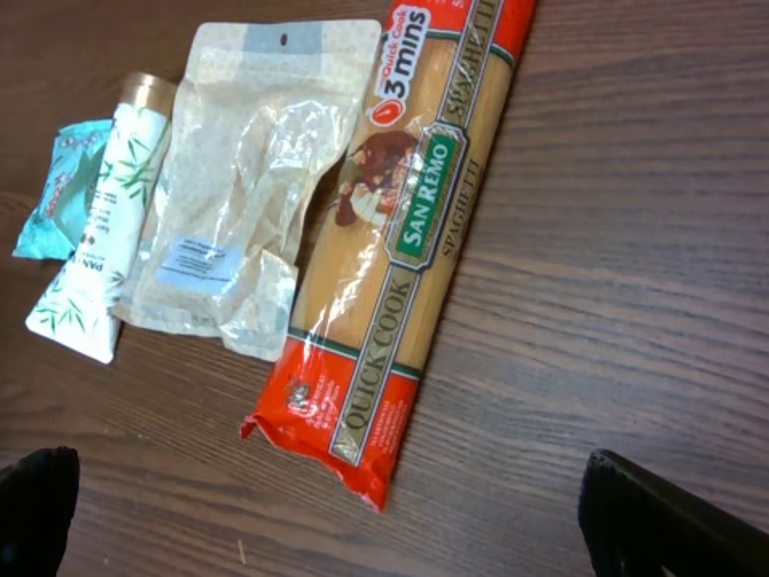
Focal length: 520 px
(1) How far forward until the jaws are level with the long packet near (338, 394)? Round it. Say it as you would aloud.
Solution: fourteen centimetres
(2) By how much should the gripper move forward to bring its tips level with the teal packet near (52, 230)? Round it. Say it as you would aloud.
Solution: thirty-one centimetres
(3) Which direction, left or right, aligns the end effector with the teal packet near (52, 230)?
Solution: left
